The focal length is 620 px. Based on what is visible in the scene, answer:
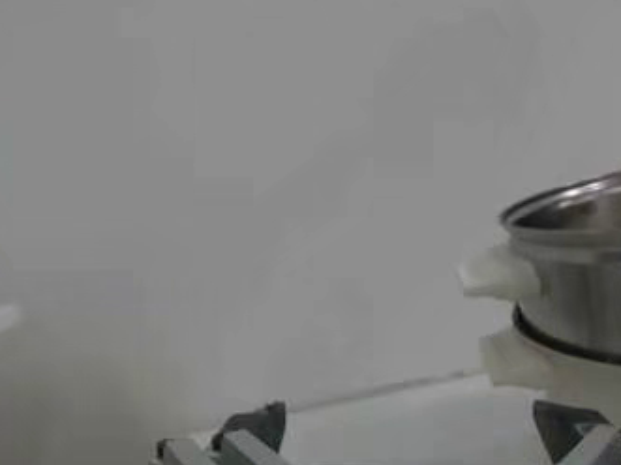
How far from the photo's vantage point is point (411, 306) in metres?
0.723

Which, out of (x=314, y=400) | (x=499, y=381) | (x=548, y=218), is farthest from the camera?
(x=314, y=400)

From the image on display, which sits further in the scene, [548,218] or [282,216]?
[282,216]

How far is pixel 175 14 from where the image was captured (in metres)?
0.712

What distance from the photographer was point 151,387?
0.776 meters

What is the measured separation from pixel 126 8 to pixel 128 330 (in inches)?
14.56

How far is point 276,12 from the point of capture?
0.697 m

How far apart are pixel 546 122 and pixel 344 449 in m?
0.417

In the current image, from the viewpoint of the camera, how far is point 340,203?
0.716 metres

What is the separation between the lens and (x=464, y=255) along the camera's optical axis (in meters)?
0.706

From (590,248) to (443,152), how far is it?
0.407m

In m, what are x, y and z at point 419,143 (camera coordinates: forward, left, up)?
(0.694, -0.124, 0.100)

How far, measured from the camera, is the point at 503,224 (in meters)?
0.385

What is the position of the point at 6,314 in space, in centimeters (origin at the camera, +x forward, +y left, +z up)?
(62.2, 29.0, -7.9)

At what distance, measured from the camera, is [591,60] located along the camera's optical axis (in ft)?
2.158

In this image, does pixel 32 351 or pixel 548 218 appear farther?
pixel 32 351

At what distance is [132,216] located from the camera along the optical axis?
75.0cm

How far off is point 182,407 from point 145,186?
0.274 meters

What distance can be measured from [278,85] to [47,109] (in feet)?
0.874

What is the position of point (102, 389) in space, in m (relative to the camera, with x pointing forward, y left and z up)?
(0.784, 0.255, -0.195)

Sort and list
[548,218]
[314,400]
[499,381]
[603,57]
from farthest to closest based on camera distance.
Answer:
1. [314,400]
2. [603,57]
3. [548,218]
4. [499,381]

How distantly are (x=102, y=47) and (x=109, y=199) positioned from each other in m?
0.169

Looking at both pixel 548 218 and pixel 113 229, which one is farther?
pixel 113 229
